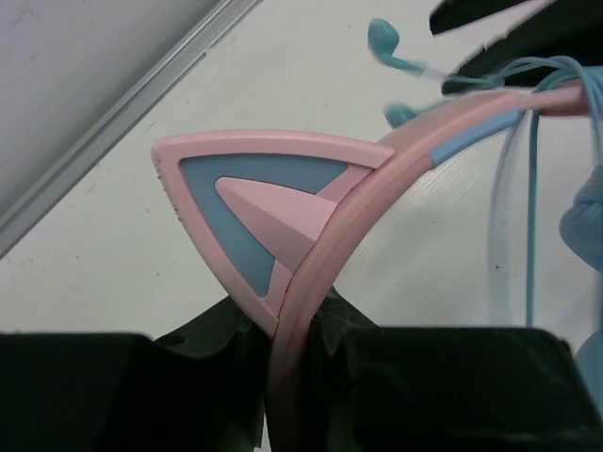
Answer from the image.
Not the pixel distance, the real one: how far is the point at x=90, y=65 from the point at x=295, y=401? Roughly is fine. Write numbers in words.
fifty-two centimetres

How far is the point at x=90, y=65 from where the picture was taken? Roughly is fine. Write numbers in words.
forty-six centimetres

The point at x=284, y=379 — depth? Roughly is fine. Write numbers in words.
nine centimetres

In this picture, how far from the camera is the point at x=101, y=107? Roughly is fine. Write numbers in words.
fifty-one centimetres

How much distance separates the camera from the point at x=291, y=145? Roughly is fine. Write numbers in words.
eight centimetres

